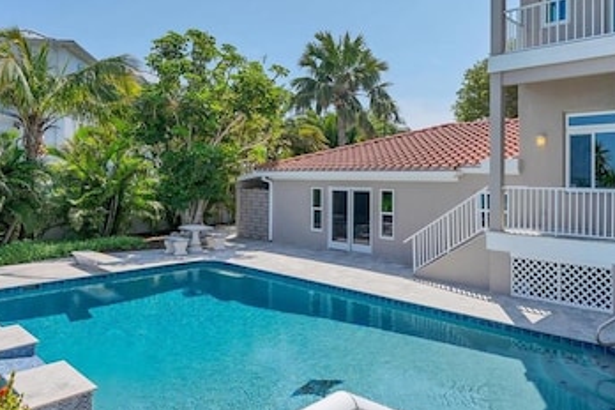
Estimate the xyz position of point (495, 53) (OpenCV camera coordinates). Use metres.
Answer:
(4.25, -3.40, 10.76)

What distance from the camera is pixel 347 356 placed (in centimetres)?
932

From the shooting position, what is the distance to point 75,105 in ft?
60.3

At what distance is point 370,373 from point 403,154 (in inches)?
404

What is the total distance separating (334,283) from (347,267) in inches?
85.9

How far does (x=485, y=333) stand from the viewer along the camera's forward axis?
9.72 m

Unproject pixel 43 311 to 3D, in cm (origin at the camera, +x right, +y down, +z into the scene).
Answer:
(-615, 249, 1316)

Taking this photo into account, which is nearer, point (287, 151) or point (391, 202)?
point (391, 202)

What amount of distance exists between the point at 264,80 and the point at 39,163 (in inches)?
317

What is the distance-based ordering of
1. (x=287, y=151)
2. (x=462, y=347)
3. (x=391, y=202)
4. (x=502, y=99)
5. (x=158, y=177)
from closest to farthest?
(x=462, y=347) → (x=502, y=99) → (x=391, y=202) → (x=158, y=177) → (x=287, y=151)

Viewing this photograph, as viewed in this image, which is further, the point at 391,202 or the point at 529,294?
the point at 391,202

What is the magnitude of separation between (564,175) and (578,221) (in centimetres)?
151

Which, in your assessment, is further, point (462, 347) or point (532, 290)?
point (532, 290)

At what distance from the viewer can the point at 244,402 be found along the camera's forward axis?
306 inches

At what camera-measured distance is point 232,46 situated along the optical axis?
2015cm

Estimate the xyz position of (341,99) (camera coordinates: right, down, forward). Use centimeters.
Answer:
(211, -609, 2883)

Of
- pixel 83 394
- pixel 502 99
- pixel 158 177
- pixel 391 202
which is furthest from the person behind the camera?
pixel 158 177

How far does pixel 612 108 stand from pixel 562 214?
2666 mm

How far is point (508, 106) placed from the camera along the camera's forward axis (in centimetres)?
2614

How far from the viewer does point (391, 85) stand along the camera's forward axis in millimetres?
30202

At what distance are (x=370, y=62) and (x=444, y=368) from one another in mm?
23228

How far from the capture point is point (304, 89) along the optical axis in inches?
1144

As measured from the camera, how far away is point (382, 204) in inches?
671
